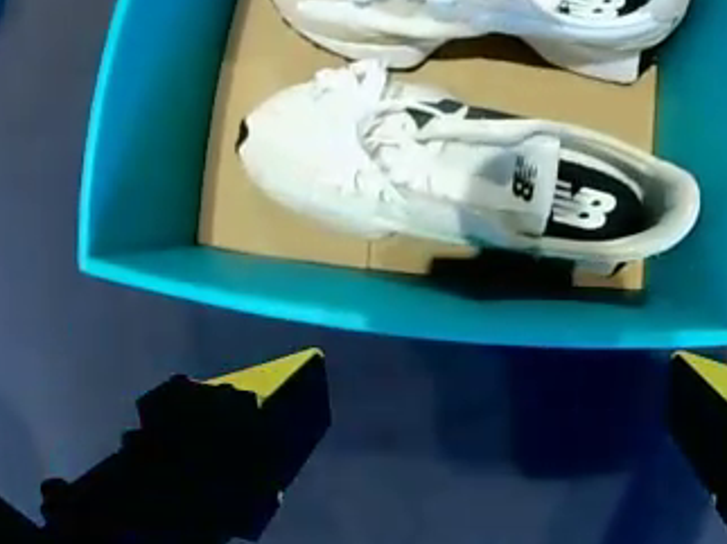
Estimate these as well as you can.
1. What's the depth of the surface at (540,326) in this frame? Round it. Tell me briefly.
0.22 m, roughly.
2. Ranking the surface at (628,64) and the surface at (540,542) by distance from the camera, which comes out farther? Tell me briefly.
Looks like the surface at (540,542).
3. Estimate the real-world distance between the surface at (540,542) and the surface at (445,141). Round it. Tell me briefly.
About 0.36 m apart.
